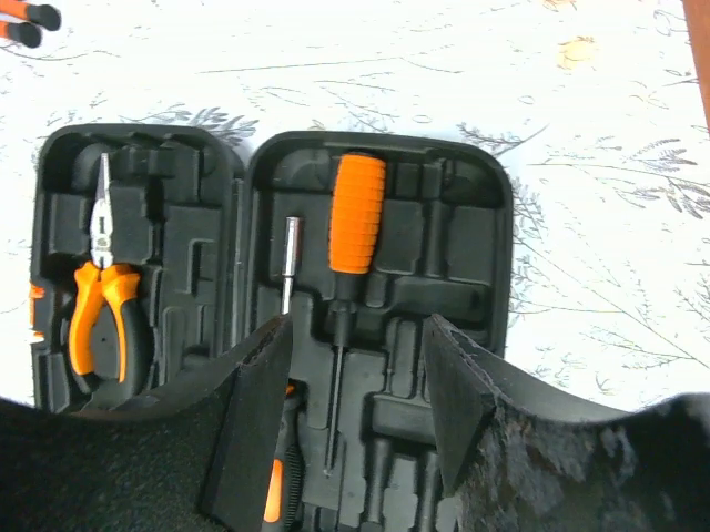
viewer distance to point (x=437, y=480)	23.7 cm.
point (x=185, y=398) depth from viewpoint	7.8 cm.
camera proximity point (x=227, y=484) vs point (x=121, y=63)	Point (x=227, y=484).
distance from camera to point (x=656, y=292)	22.2 cm.
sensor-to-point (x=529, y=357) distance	24.1 cm.
